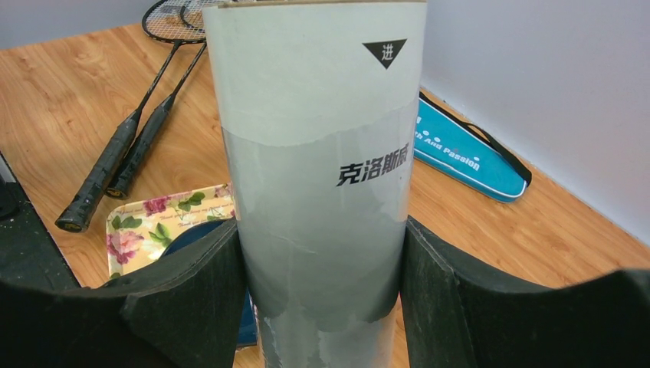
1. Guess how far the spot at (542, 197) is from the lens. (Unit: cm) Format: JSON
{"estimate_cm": 60.1}
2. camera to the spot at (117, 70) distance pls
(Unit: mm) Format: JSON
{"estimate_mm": 578}
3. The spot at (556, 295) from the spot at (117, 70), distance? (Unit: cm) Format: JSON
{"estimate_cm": 69.7}
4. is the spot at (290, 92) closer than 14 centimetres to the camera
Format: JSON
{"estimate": true}
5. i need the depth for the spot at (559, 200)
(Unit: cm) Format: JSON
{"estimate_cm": 60.4}
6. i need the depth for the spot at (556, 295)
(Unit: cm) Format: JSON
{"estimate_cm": 4.3}
